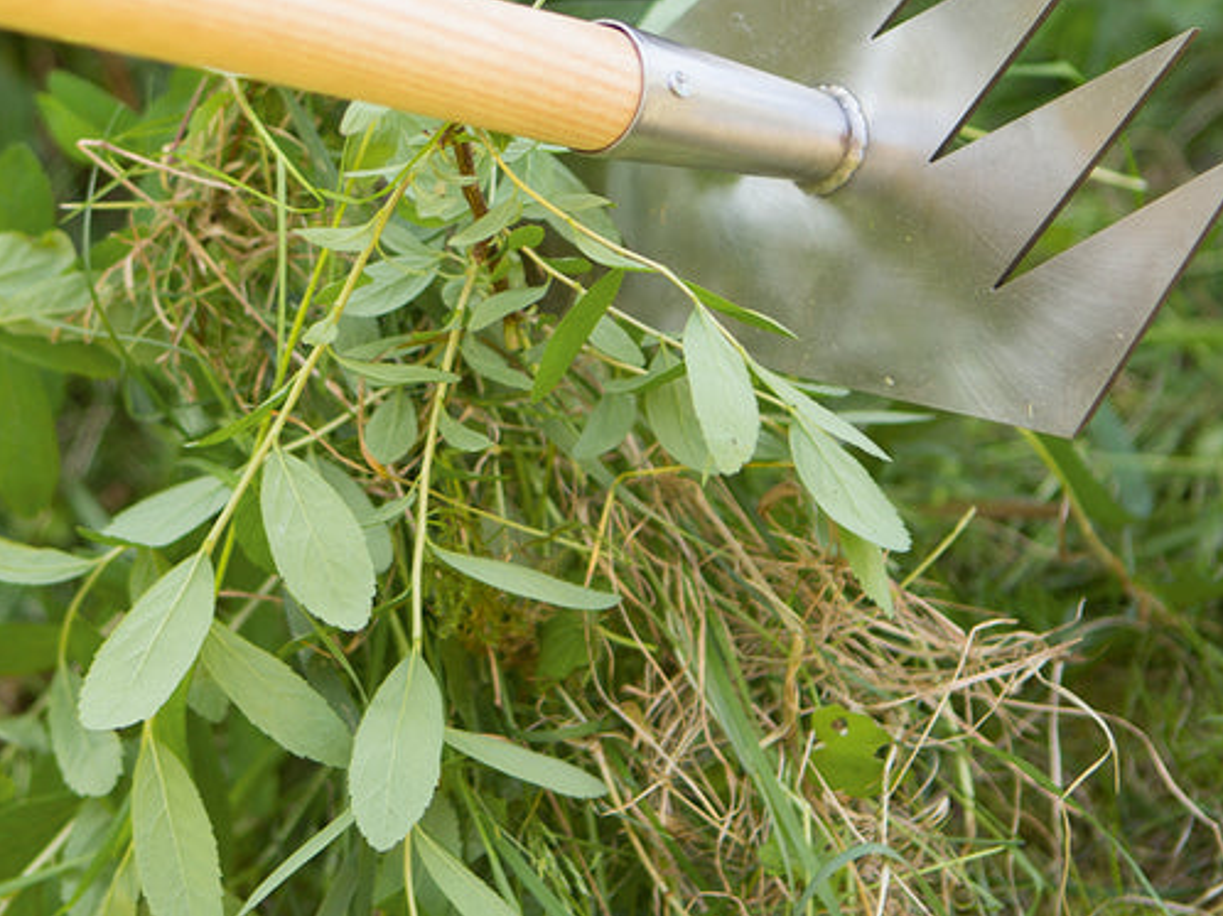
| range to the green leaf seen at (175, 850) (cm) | 67.7 |
